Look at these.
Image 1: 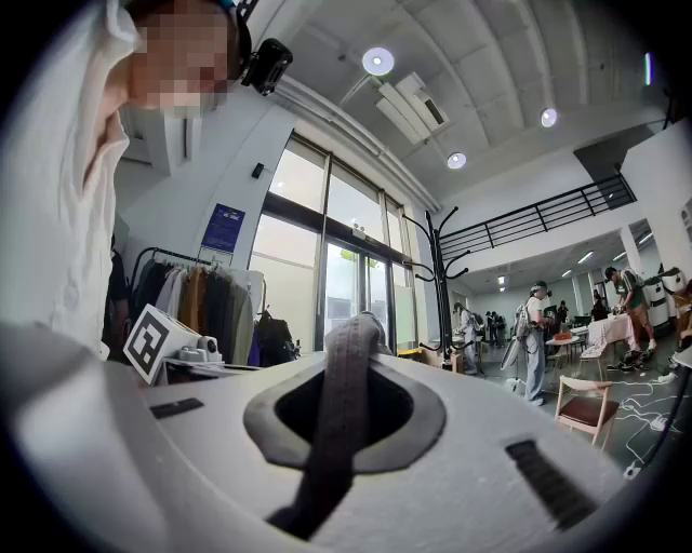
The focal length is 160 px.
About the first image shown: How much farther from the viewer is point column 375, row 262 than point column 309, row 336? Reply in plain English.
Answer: 1.14 metres behind.
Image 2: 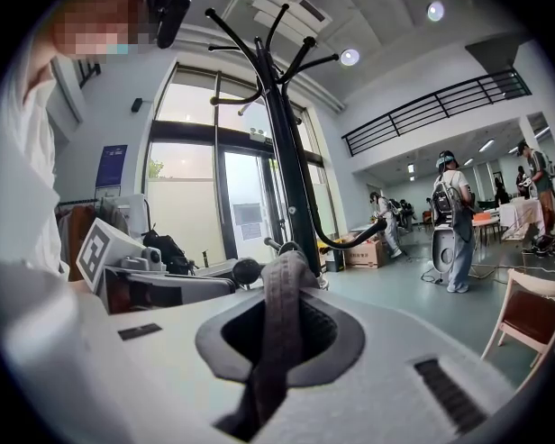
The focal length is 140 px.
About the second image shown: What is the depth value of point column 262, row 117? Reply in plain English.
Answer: It's roughly 2.38 metres from the lens.
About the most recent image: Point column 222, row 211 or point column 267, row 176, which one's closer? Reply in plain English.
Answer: point column 222, row 211
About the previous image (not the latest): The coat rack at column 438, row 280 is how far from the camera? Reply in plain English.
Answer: 0.71 metres from the camera.
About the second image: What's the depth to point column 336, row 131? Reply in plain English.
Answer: 3.50 metres from the camera.
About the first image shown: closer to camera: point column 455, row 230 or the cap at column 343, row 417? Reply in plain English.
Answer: The cap at column 343, row 417 is closer.
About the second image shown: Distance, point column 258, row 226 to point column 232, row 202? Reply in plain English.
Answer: About 0.52 metres, straight-line.
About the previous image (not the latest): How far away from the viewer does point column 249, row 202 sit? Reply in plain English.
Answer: Somewhere near 1.49 metres.
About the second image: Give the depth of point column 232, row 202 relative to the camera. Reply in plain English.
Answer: Roughly 1.85 metres from the viewpoint.
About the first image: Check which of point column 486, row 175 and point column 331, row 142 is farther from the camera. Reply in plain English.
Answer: It's point column 486, row 175.
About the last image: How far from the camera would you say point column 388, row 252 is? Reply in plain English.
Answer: About 2.57 metres.
